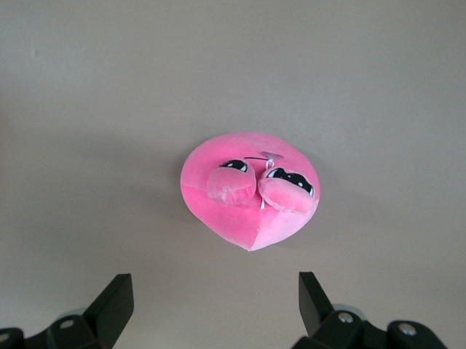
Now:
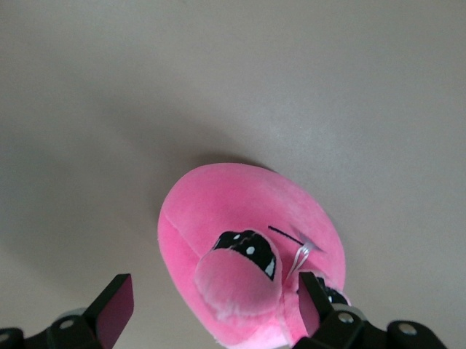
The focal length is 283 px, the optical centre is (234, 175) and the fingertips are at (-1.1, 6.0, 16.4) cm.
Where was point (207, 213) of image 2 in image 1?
[206, 166]
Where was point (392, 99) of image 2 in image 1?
[304, 51]
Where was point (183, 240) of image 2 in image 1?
[198, 189]
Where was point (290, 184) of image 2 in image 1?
[254, 133]
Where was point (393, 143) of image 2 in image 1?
[319, 80]
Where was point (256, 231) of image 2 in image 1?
[234, 159]
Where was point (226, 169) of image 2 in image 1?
[209, 141]
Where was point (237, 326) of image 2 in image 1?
[248, 221]
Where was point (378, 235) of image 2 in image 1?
[339, 147]
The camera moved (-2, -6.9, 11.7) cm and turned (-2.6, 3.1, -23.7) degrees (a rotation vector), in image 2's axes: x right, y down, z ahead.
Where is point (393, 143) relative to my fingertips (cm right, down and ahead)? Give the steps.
Same point in image 1: (319, 80)
Lens distortion: small
Without the rotation = (319, 80) rotated by (2.6, -3.1, 23.7) degrees = (337, 107)
Disparity in x = 337 - 393 = -56 px
Pixels from centre = 337 - 234 = 103 px
Depth = (focal length × move right - pixels from centre × move ahead) / disparity = (283 × (-2) - 103 × 11.7) / (-56) = (-566 - 1205.1) / (-56) = -1771.1 / (-56) = 31.6 cm
Right of the camera = (x - centre x) × depth / focal length = (393 - 234) × 31.6 / 283 = 17.8 cm
Down from the camera = (y - centre y) × depth / focal length = (143 - 175) × 31.6 / 283 = -3.6 cm
Offset = (right, down, depth) - fingertips = (17.8, -3.6, 31.6) - (-1.1, 6.0, 16.4) = (18.9, -9.6, 15.2) cm
Between the fingers? no
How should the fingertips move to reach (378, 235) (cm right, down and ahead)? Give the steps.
Same point in image 1: (339, 147)
Lens distortion: small
Without the rotation = (339, 147) rotated by (2.6, -3.1, 23.7) degrees = (327, 176)
Disparity in y = 176 - 235 = -59 px
Pixels from centre = 176 - 175 = 1 px
Depth = (focal length × move down - pixels from centre × move ahead) / disparity = (283 × (-6.9) - 1 × 11.7) / (-59) = (-1952.7 - 11.7) / (-59) = -1964.4 / (-59) = 33.3 cm
Right of the camera = (x - centre x) × depth / focal length = (378 - 234) × 33.3 / 283 = 16.9 cm
Down from the camera = (y - centre y) × depth / focal length = (235 - 175) × 33.3 / 283 = 7.1 cm
Offset = (right, down, depth) - fingertips = (16.9, 7.1, 33.3) - (-1.1, 6.0, 16.4) = (18.0, 1.1, 16.9) cm
Between the fingers? no
